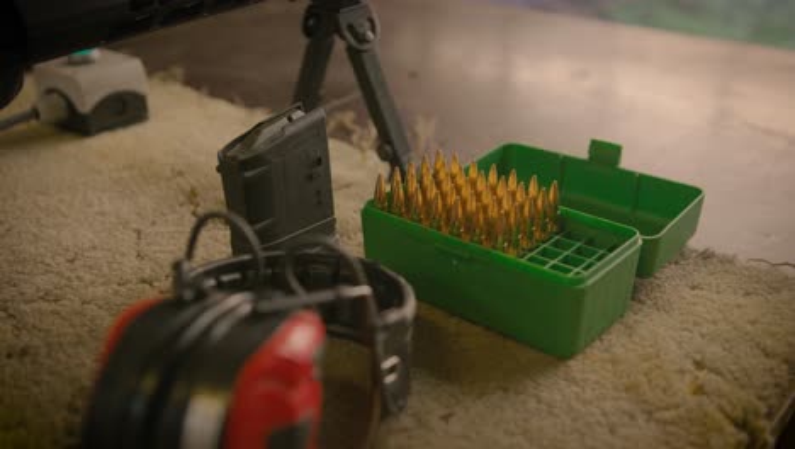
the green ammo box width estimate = 14 centimetres
